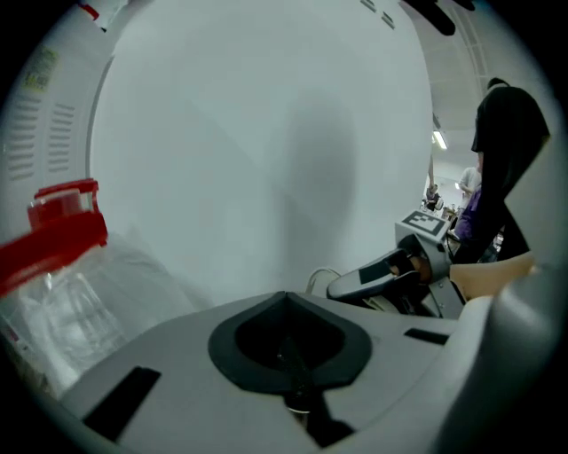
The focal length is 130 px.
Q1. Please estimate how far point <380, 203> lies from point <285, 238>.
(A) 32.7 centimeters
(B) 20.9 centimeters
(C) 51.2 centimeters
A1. (A) 32.7 centimeters

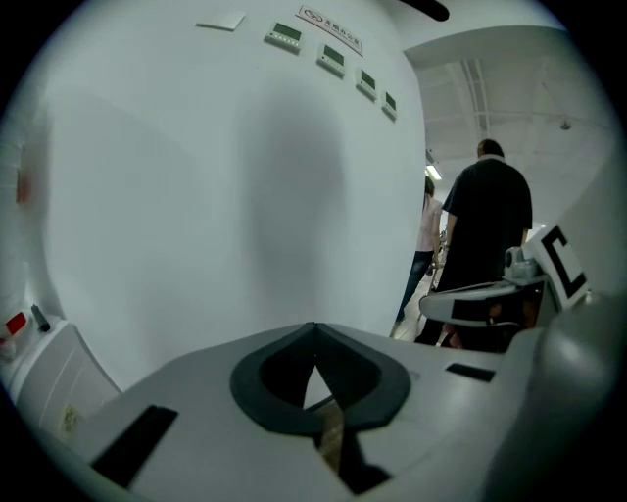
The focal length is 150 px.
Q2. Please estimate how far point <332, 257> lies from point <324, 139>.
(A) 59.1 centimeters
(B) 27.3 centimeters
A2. (B) 27.3 centimeters

